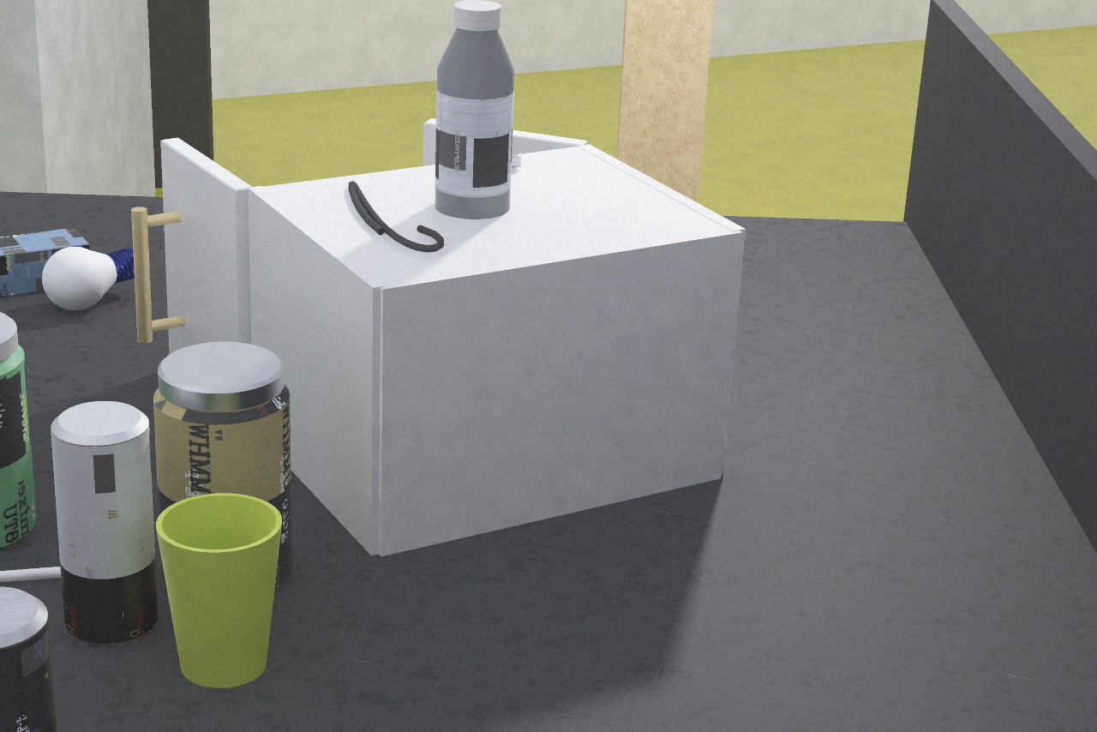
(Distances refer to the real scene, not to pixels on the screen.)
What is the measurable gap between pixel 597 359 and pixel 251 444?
0.245 metres

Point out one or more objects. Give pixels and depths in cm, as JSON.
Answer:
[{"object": "can", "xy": [105, 522], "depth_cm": 105.3}]

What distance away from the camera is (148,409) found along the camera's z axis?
138.2cm

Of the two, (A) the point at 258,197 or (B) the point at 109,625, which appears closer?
(B) the point at 109,625

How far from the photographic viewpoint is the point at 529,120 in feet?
14.553

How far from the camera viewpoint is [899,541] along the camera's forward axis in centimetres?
124.6

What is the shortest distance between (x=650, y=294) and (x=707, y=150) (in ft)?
10.152

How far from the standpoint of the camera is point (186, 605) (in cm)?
103.3

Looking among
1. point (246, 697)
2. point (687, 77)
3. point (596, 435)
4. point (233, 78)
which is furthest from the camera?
point (233, 78)

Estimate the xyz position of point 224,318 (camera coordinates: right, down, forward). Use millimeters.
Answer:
(-227, -33, 1340)

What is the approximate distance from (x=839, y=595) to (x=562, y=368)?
224 millimetres

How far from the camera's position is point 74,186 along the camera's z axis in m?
2.607

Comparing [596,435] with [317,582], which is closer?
[317,582]

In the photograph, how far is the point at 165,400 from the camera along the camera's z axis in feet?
3.610

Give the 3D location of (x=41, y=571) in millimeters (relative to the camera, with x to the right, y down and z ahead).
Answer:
(-306, 124, 1152)

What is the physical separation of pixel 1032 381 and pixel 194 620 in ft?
2.191

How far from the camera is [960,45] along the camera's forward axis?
164.5cm

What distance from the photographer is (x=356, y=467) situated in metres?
1.197
